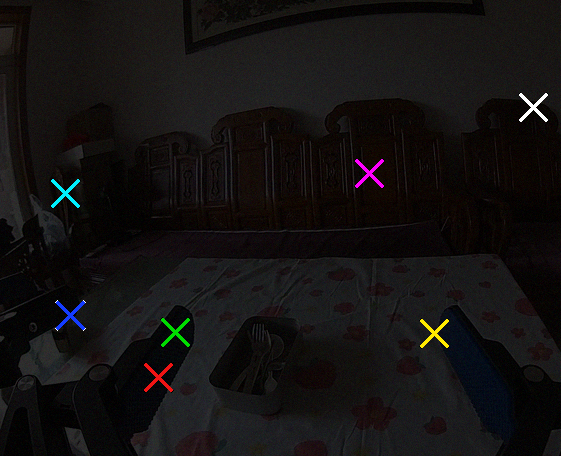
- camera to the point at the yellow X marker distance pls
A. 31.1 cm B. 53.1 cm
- B. 53.1 cm
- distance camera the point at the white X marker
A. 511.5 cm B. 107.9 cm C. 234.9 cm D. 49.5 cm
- B. 107.9 cm
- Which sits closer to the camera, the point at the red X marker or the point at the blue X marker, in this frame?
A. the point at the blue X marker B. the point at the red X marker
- B. the point at the red X marker
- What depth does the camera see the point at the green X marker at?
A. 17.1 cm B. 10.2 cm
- B. 10.2 cm
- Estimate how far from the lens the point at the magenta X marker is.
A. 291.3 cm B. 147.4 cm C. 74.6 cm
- B. 147.4 cm
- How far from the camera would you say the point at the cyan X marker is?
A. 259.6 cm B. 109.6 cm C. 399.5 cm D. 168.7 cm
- D. 168.7 cm
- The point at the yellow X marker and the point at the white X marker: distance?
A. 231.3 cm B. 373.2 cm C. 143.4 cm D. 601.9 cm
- C. 143.4 cm
